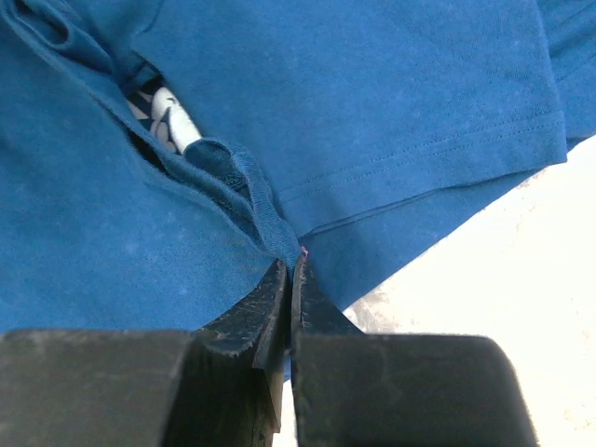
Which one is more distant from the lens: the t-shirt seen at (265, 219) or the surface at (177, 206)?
The surface at (177, 206)
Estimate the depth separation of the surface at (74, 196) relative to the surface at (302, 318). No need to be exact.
10 centimetres
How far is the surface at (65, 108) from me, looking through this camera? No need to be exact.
18 centimetres
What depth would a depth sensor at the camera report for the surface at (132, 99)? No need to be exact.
19 centimetres
